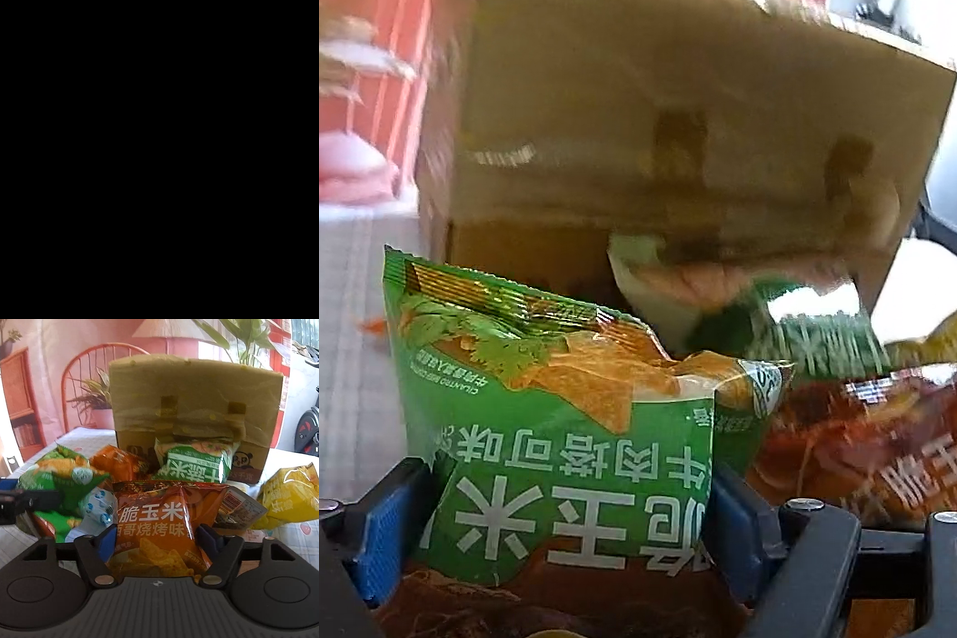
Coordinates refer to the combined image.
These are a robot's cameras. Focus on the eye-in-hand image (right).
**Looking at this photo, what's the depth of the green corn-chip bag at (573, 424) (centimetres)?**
Depth: 12.7 cm.

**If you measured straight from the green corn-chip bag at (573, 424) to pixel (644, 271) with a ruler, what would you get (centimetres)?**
They're about 22.2 cm apart.

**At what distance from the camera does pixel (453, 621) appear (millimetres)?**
Depth: 115 mm.

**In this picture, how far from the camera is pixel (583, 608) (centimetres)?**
Depth: 11.7 cm.

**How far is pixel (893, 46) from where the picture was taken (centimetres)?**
Depth: 34.2 cm.

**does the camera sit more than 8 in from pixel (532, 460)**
No

